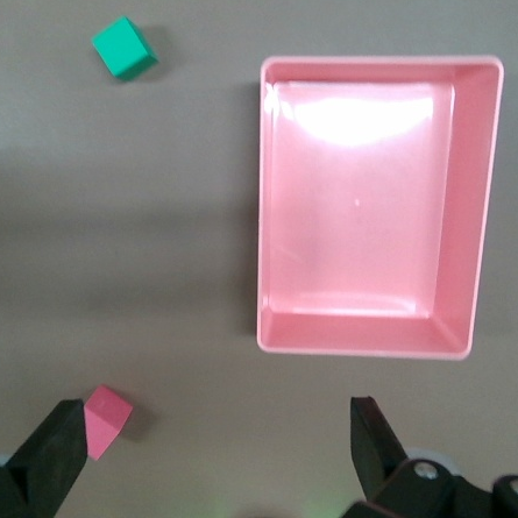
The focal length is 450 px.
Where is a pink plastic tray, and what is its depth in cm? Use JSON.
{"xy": [378, 144], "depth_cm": 55.9}
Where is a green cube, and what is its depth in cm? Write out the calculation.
Location: (122, 47)
Opposite edges: (109, 27), (140, 73)
Size in pixels = sqrt((140 - 109)**2 + (73 - 27)**2) = 55 px
Actual size ~ 6.1 cm
Distance = focal length * actual size / size in pixels = 450 * 6.1 / 55 = 49.9 cm
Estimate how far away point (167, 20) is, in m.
0.548
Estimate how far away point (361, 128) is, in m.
0.557
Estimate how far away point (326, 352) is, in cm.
52.0
